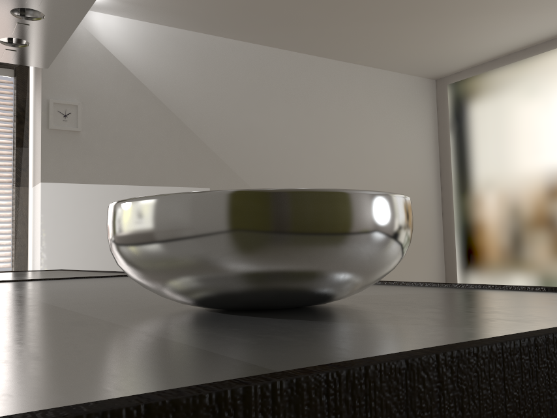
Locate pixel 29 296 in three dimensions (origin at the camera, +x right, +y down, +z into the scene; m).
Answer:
(-0.37, 0.13, 0.88)

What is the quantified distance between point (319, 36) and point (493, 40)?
134 centimetres

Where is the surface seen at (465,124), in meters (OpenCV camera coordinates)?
(1.64, -0.74, 5.02)

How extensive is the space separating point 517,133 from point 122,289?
13.9 feet

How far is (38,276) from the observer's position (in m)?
1.99

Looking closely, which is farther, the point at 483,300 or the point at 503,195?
the point at 503,195

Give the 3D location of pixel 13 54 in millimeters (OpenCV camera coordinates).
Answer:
(-1029, -600, 2270)

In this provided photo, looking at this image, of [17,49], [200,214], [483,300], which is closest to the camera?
[200,214]

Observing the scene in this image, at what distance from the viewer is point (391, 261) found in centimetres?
53

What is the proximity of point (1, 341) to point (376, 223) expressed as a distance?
30 cm

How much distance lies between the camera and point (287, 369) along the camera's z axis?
0.27m

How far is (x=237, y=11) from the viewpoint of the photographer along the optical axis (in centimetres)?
375

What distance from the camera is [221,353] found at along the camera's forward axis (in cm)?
32

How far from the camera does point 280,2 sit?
3.62m

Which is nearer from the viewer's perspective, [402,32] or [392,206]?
[392,206]

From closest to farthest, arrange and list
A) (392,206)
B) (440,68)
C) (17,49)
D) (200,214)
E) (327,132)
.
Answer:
(200,214), (392,206), (17,49), (327,132), (440,68)

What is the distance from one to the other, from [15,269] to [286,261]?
3.54 meters

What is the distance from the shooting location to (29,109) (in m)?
3.85

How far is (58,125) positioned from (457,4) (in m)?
2.62

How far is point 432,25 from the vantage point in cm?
405

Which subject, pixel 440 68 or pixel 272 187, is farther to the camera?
pixel 440 68

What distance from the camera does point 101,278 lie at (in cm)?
155

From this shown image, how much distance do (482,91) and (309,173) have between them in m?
1.70
